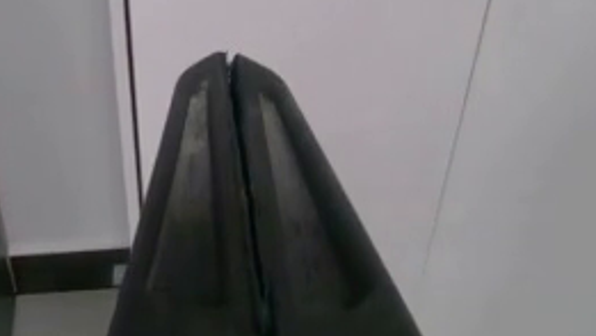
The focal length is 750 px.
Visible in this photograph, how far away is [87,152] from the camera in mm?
803

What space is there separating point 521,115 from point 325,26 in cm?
16.3

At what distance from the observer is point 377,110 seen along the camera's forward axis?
52.0cm

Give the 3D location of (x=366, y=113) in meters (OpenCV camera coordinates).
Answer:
(0.043, -0.037, 0.519)

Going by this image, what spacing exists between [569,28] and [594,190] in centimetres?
15.4

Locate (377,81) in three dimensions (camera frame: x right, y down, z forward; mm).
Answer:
(49, -56, 504)

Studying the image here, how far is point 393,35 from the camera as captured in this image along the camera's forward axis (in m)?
0.483

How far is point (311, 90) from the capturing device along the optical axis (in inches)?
19.55

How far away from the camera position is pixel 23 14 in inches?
27.05

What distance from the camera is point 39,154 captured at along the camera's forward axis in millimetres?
794

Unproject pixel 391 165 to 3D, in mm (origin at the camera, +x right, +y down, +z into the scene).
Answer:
(62, -2, 554)

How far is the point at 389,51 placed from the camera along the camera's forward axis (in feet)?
1.609

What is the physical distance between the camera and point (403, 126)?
1.749 ft

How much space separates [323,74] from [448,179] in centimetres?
14.1

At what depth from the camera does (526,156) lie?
1.882ft
